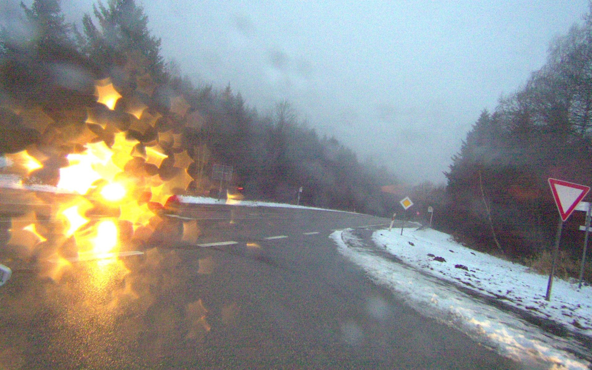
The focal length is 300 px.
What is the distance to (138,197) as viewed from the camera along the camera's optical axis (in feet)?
37.4

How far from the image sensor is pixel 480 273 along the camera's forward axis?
9.04 m

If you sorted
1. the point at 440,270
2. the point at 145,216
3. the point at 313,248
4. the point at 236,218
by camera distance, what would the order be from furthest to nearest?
1. the point at 236,218
2. the point at 145,216
3. the point at 313,248
4. the point at 440,270

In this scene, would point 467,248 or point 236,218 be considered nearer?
point 236,218

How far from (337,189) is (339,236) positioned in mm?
58301

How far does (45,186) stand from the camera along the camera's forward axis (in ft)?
62.8

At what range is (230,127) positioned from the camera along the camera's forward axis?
3649 centimetres

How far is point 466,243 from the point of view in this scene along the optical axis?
74.5ft

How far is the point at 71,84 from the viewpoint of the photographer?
1112 inches

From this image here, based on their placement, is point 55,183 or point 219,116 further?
point 219,116

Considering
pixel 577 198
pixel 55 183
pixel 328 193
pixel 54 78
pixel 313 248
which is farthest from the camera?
pixel 328 193

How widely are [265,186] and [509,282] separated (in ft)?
160

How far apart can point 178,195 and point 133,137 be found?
82.1 ft

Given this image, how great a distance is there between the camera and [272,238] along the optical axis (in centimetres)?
1029

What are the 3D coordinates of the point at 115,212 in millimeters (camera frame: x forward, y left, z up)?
(11012, 6591, -658)

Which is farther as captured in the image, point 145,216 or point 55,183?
point 55,183

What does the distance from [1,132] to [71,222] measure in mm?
26939

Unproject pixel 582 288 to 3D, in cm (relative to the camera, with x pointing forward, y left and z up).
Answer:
(996, -932, -301)

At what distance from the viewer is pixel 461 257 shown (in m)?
13.8

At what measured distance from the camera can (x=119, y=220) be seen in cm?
933

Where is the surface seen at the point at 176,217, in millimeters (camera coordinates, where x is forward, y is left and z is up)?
(12202, 4835, -933)

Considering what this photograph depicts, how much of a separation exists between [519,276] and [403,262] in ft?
15.6

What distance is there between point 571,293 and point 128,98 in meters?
37.9
